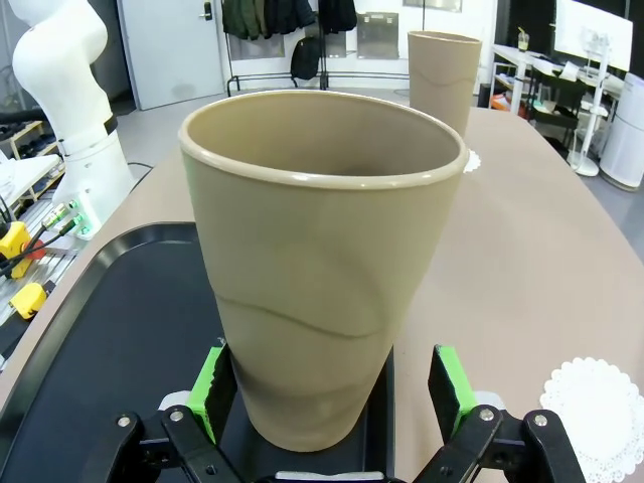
### camera distance: point x=123, y=101 less than point x=450, y=191? Return a boolean.
false

### Give me the range from the camera to point x=121, y=383. Measure in inches.
8.4 in

### What's the distance to point x=208, y=287 from the camera position, in inches?
11.1 in

### Calculate the distance from point x=123, y=101 to point x=208, y=287. Measure in inches.
201.9 in

### Of point x=224, y=366 and point x=481, y=131, which is a longer way from the camera?
point x=481, y=131

### depth from camera for point x=600, y=397
Measure in inches.
7.2 in

